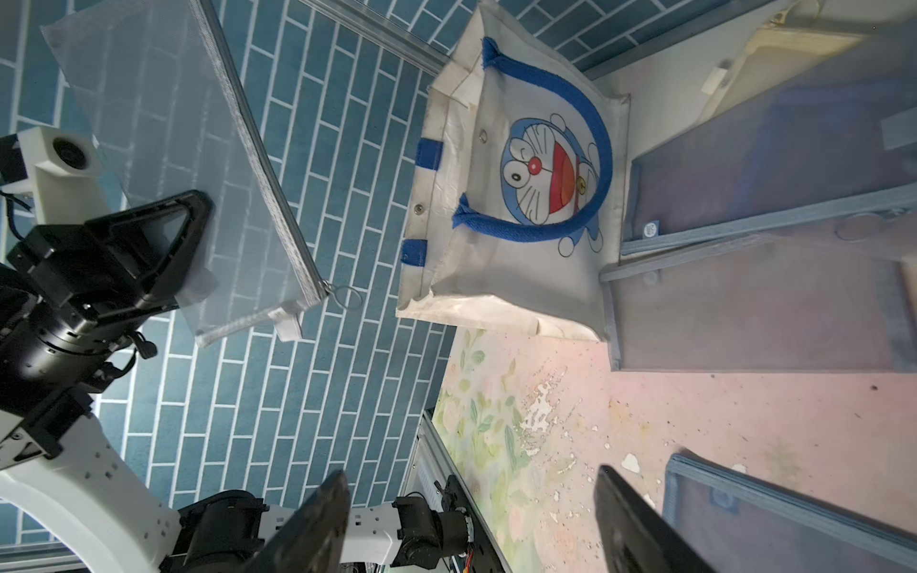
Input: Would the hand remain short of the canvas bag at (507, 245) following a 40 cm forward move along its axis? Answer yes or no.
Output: no
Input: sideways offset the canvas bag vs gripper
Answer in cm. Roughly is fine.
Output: Approximately 5 cm to the right.
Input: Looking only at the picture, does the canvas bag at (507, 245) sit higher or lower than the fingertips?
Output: The canvas bag at (507, 245) is higher in the picture.
